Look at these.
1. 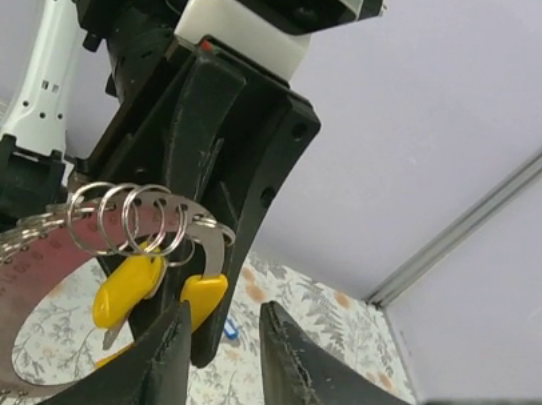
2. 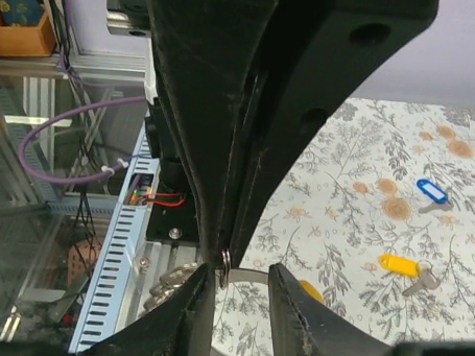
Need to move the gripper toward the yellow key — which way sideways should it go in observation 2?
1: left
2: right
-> 2: right
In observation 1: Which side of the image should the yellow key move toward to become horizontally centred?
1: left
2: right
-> 2: right
